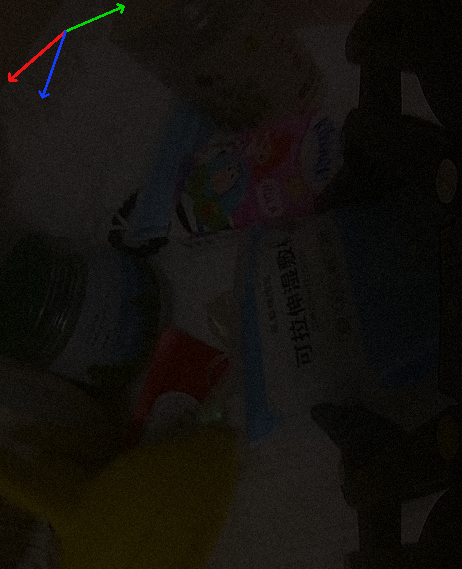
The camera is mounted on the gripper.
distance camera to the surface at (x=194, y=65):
20 cm
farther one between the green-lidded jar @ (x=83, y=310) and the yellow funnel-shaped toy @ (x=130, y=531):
The green-lidded jar
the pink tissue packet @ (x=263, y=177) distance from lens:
20 cm
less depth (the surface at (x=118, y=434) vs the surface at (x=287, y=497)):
The surface at (x=287, y=497)
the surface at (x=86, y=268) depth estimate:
19 cm
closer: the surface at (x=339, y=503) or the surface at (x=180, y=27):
The surface at (x=339, y=503)
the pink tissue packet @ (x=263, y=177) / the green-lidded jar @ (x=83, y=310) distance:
10 cm
